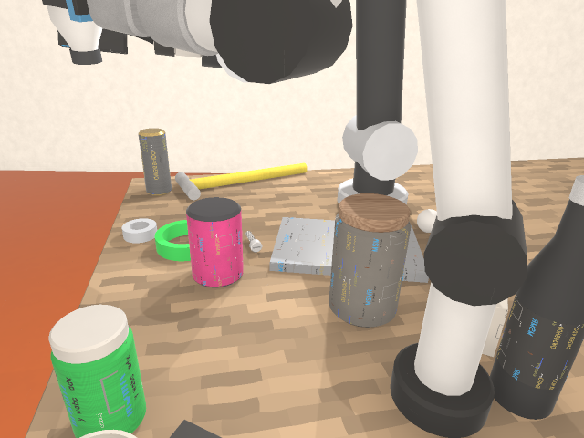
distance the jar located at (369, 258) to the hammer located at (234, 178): 0.533 m.
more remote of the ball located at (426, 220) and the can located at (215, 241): The ball.
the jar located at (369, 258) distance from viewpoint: 0.453 m.
